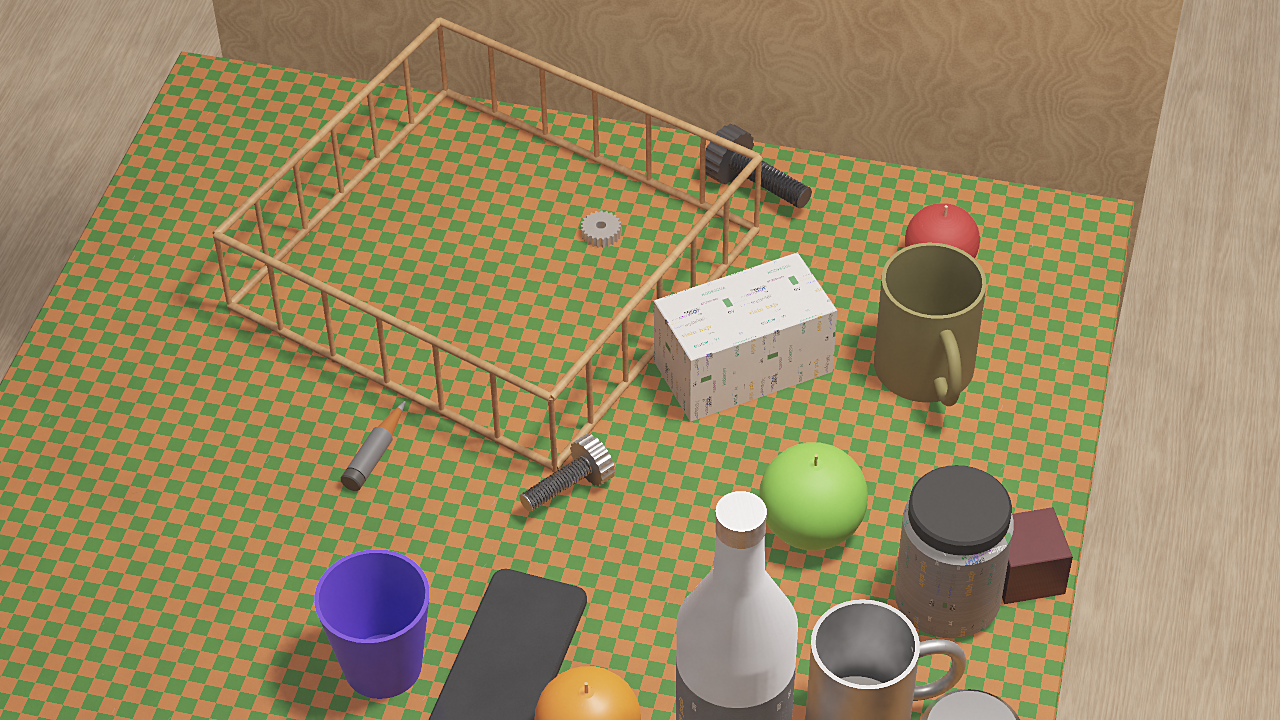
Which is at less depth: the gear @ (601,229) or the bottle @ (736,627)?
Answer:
The bottle is in front.
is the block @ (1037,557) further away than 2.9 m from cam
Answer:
No.
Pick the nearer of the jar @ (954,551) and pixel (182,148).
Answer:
Looks like the jar @ (954,551).
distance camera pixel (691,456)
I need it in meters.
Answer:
It's about 1.86 m away.
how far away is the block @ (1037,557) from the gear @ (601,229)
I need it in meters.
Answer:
Somewhere around 0.48 m.
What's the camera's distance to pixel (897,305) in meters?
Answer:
Estimated at 1.84 m.
